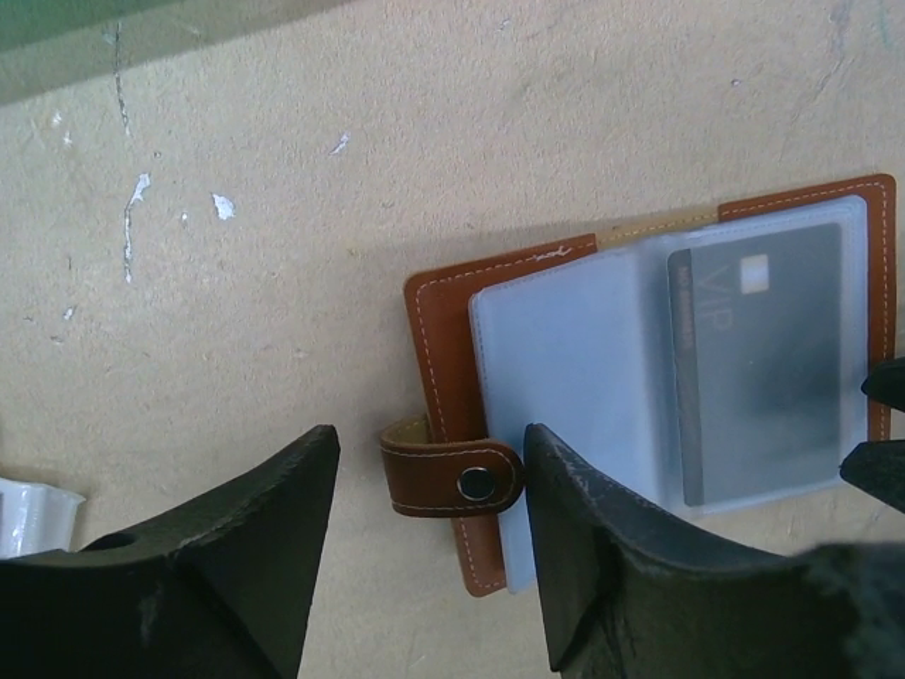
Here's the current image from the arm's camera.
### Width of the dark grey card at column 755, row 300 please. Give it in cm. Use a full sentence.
In reality, the dark grey card at column 755, row 300 is 5.4 cm wide.

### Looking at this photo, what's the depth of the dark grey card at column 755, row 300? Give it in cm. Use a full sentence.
The distance between the lens and the dark grey card at column 755, row 300 is 16.7 cm.

